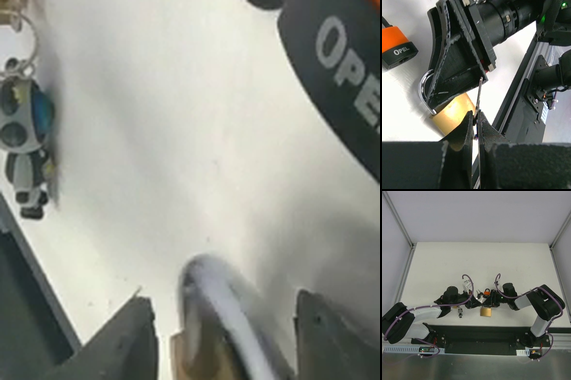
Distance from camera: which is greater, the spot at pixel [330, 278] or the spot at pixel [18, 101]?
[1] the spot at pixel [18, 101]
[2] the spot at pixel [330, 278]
1
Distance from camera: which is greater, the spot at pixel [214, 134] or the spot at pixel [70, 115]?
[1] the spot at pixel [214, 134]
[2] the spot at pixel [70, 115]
2
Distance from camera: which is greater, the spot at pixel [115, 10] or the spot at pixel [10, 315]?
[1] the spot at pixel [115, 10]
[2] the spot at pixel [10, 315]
2
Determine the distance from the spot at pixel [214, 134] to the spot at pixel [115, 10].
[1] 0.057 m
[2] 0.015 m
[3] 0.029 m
1
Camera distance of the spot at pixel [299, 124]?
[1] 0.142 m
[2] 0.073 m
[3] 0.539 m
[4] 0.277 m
1
